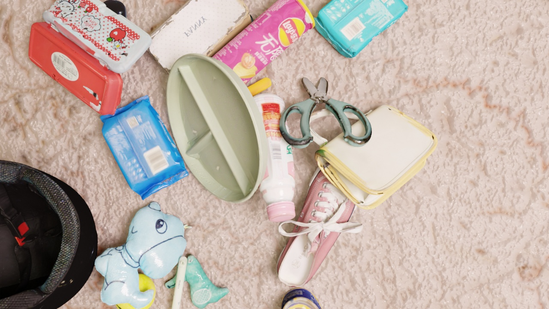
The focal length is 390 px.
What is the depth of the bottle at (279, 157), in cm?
60.5
